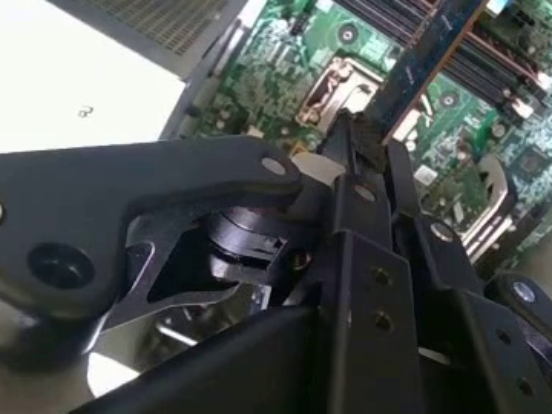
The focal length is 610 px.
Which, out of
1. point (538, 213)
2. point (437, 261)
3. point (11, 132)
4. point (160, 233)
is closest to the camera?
point (160, 233)

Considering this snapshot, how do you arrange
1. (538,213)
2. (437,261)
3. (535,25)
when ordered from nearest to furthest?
(437,261) → (535,25) → (538,213)

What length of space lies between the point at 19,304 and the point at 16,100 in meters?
0.20

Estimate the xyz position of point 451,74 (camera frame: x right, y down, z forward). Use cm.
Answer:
(10.5, -8.0, 35.1)

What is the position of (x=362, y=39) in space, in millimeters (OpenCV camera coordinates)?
(52, -100, 354)

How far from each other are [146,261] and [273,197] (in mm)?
26

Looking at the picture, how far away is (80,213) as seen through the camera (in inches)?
3.09

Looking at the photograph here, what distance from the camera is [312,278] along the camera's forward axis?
0.332ft

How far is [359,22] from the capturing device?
349 mm

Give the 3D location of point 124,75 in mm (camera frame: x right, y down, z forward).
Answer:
(-56, -49, 233)

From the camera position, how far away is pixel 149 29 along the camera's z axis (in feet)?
0.81

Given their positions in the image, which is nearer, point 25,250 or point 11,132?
point 25,250

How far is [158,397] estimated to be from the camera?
2.62 inches

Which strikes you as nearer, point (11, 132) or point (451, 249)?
point (451, 249)

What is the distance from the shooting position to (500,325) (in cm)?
9.1

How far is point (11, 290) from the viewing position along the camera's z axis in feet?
0.21

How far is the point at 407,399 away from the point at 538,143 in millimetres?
344

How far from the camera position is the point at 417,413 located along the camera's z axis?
7.0cm

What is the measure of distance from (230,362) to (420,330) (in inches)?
1.61

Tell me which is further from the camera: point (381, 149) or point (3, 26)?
point (3, 26)

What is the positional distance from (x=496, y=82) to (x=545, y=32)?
40mm

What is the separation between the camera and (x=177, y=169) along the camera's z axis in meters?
0.10

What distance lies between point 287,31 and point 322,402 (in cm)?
31.6
